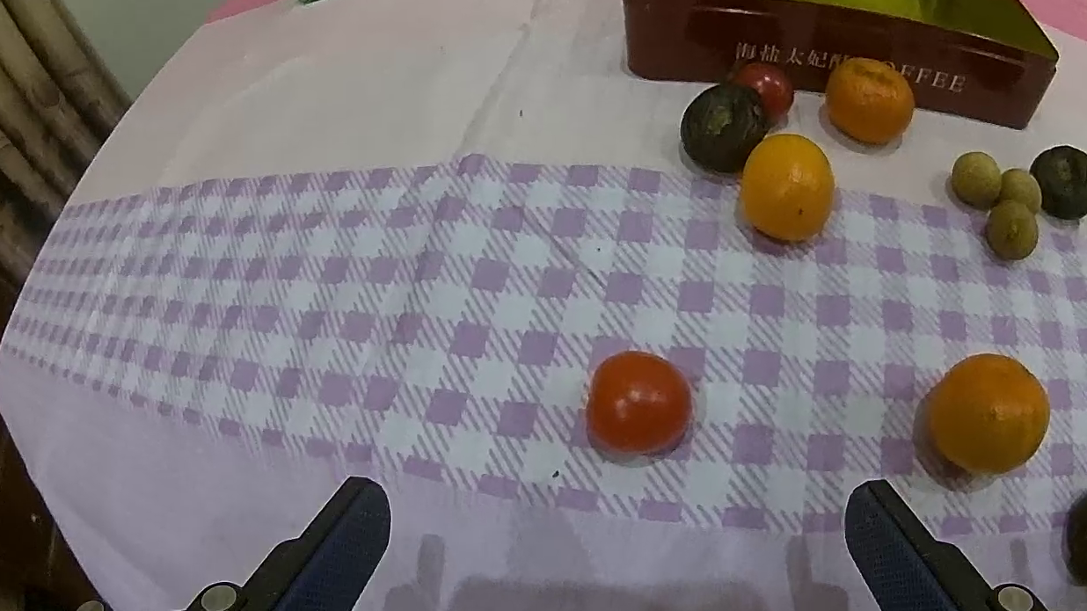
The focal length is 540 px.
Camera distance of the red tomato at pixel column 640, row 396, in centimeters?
Its depth is about 15.2 cm.

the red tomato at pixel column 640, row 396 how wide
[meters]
Probably around 0.030 m.

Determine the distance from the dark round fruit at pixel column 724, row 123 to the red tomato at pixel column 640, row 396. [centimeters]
Best guess: 11.7 cm.

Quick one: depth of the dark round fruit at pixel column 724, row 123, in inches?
Close to 7.9 in.

